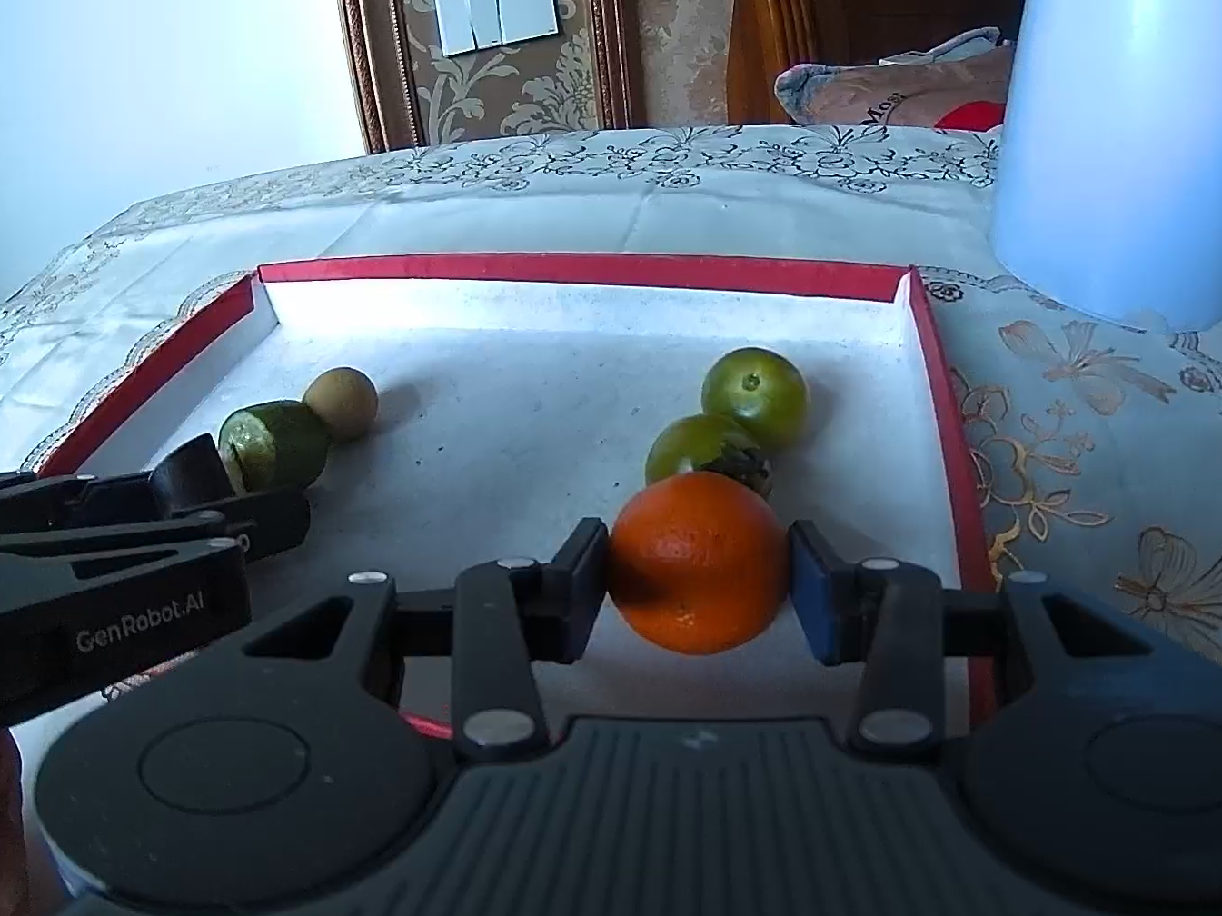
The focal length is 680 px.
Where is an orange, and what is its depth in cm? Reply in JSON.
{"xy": [700, 561], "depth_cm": 12.2}
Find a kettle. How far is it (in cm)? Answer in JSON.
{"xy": [1145, 93], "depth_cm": 22.9}
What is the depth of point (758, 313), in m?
0.26
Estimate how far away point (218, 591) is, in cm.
11.0
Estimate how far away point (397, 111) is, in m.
0.80
